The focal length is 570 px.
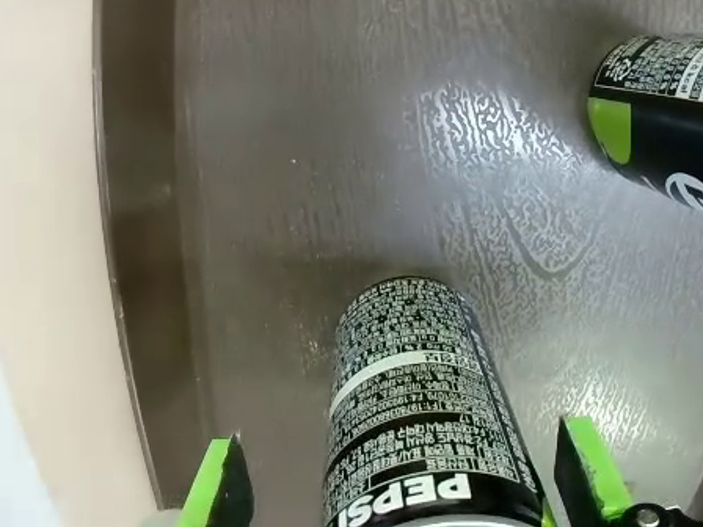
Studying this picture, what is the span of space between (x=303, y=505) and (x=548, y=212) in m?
0.168

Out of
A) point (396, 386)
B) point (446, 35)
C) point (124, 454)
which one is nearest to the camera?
point (396, 386)

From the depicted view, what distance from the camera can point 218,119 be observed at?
0.180 m

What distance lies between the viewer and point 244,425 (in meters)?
0.226

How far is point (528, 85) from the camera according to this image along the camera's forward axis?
0.578 feet

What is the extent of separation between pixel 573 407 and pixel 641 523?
0.144 m

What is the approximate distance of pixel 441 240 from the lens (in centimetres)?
19.6

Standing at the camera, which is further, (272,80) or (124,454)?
(124,454)

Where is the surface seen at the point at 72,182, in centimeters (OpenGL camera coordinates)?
(-10.0, 2.9, -18.7)

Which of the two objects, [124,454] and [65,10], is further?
[124,454]

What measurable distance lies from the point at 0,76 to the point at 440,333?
0.583 ft

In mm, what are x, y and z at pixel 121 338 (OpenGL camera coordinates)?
(-79, -25, -183)

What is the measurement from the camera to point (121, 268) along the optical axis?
0.177 m

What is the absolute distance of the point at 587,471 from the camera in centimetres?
10.9

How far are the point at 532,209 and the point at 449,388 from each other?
3.36 inches

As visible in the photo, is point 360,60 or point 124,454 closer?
point 360,60

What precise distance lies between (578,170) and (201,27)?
0.137 meters

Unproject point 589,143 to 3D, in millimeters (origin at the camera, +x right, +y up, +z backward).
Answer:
(82, 43, -183)

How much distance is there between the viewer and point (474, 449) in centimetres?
11.4

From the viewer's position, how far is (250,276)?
0.658ft

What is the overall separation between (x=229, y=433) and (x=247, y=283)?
0.231 ft

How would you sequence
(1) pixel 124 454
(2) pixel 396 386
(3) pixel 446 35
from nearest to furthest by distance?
1. (2) pixel 396 386
2. (3) pixel 446 35
3. (1) pixel 124 454

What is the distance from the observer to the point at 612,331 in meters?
0.211
